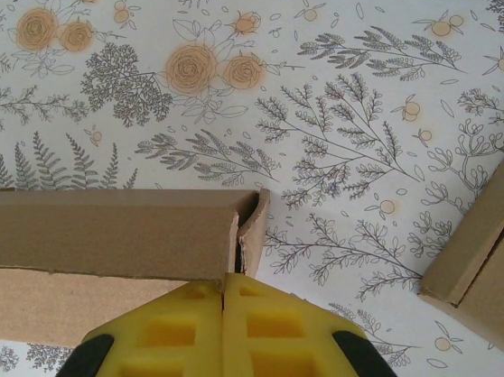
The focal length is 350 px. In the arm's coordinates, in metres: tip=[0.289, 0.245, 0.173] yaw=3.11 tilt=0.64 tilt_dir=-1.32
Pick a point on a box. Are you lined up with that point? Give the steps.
Box: pixel (39, 268)
Where the gripper would land if lowered vertically: (265, 249)
Gap right in the picture: about -0.053 m
Gap up in the picture: about 0.006 m, ignoring height (the point only appears below the landing spot because of the viewpoint)
Picture right, in the arm's axes = (cos(yaw), sin(yaw)) = (cos(3.11), sin(3.11)) = (-1.000, 0.032)
Picture up, in the arm's axes = (-sin(yaw), cos(yaw)) = (-0.032, -1.000)
Move = gap right * picture right + gap up * picture up = -0.053 * (-1.000, 0.032) + 0.006 * (-0.032, -1.000) = (0.053, -0.008) m
New position = tip + move = (0.289, 0.245) + (0.053, -0.008) = (0.342, 0.237) m
Length of the move = sqrt(0.053^2 + (-0.008)^2) = 0.054 m
Lined up (within 0.02 m)? 0.054 >= 0.02, so no
